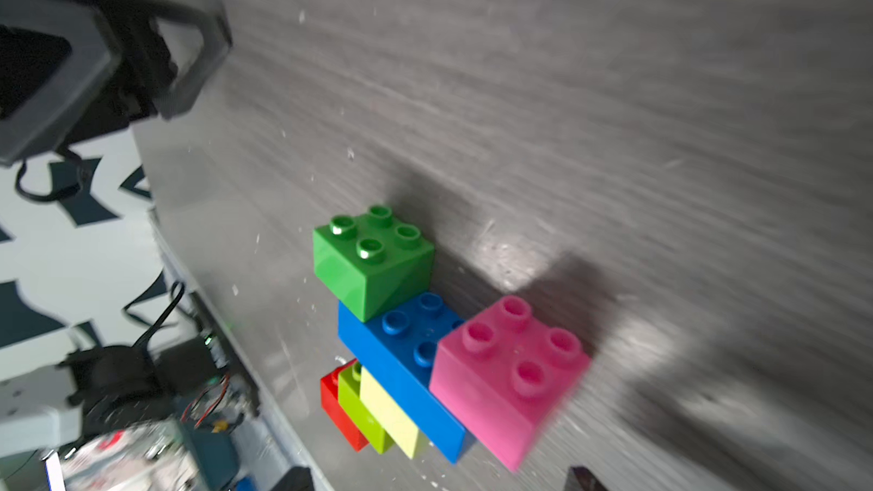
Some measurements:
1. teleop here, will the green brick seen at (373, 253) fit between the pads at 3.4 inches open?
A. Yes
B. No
A.
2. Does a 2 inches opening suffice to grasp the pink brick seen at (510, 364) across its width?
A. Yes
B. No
A.
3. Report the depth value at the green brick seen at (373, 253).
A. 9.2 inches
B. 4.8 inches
B.
